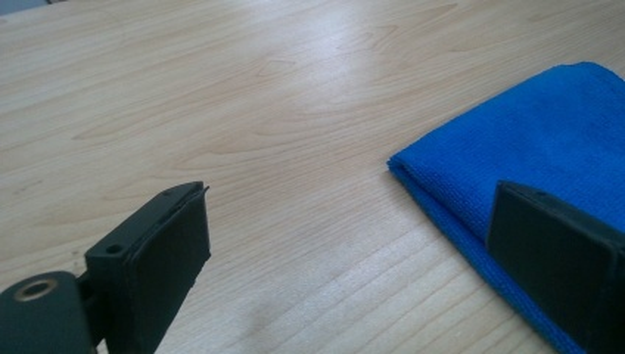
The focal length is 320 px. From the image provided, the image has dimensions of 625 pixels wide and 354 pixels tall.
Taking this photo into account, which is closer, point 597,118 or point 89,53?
point 597,118

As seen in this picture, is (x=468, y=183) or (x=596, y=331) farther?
(x=468, y=183)

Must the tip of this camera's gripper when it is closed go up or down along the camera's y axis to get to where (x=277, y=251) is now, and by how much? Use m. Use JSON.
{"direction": "down", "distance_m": 0.030}

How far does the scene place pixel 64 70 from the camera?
237 mm

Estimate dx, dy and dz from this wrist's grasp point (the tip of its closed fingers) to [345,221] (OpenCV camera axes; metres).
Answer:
(0.008, 0.016, 0.056)

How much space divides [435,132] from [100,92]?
226 millimetres

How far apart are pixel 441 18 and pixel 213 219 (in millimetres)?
257

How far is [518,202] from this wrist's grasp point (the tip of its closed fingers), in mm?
54

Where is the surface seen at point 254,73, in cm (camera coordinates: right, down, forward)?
(-4.3, -7.7, 23.6)

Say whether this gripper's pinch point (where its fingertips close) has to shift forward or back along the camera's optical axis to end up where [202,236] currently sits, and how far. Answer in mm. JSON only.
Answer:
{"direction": "back", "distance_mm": 27}

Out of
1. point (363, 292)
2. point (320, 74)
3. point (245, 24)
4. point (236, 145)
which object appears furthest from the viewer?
point (245, 24)

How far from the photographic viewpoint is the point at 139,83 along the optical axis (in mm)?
230

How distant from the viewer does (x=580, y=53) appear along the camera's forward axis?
0.25 metres

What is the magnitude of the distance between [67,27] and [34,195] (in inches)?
6.80

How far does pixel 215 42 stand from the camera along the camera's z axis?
25.8cm

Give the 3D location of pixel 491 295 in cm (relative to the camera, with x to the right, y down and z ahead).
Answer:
(8.4, 5.5, 14.9)

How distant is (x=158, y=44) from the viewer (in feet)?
0.84

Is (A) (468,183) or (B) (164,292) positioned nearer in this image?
(B) (164,292)

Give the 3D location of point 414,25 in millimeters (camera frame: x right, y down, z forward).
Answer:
(87, -130, 273)

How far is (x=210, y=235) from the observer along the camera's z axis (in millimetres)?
165

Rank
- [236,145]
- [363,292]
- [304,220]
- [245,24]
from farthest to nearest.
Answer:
[245,24] → [236,145] → [304,220] → [363,292]

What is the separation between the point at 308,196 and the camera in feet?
0.58

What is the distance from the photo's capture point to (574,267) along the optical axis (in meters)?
0.07

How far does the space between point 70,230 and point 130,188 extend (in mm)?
35

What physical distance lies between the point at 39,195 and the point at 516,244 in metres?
0.23

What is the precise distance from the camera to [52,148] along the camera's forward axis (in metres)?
0.20

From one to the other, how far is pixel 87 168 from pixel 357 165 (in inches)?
6.27
